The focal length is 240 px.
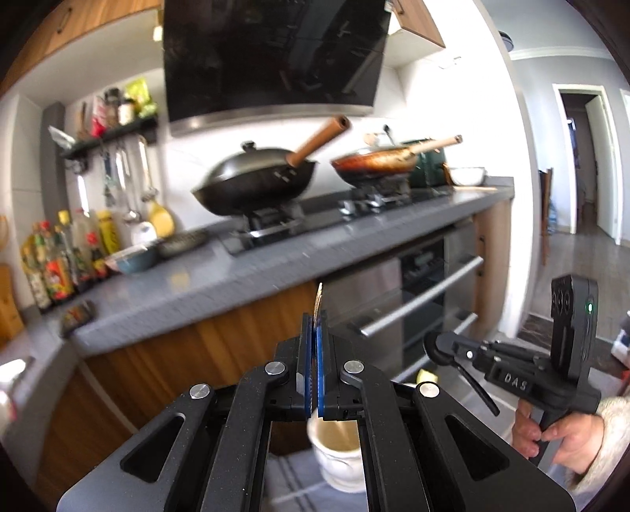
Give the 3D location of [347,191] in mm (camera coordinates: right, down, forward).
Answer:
(144, -310, 1058)

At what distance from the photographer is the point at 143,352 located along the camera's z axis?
1.000ft

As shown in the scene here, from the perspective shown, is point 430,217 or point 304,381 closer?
point 304,381

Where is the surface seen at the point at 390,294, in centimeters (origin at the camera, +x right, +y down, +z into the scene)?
(16.8, 7.5, 52.2)

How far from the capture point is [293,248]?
0.410 m

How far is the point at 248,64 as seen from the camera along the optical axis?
605 mm

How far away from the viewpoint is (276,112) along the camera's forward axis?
2.649 feet

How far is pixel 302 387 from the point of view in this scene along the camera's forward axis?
0.072 metres

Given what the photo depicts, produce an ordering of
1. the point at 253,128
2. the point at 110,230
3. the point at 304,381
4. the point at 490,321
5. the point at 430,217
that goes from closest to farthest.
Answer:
the point at 304,381, the point at 430,217, the point at 110,230, the point at 253,128, the point at 490,321

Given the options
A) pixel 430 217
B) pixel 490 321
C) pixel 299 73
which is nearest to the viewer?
pixel 430 217

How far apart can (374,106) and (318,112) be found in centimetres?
37.5

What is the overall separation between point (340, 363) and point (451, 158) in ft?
4.317

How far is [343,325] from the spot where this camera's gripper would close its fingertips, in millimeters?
366

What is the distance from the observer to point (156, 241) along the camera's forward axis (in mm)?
685

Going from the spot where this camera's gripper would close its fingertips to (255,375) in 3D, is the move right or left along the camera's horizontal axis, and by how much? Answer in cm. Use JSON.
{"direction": "left", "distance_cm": 2.0}

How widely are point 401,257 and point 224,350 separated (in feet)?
1.342

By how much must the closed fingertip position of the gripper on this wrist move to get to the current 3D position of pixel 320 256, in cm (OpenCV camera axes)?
(0.9, -4.0, 25.9)

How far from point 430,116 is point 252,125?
928mm

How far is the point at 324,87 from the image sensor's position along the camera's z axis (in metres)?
0.806

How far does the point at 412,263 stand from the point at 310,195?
0.594 m

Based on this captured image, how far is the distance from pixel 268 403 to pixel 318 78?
1034 millimetres

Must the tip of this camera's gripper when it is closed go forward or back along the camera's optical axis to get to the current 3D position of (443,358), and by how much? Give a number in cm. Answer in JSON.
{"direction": "forward", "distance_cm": 6.4}

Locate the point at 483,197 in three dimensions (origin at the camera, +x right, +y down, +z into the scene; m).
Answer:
(0.538, -0.201, 0.620)

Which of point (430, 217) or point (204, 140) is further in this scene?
point (204, 140)

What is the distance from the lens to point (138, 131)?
596 mm

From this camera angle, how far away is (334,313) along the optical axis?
461 millimetres

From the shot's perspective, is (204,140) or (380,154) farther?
(204,140)
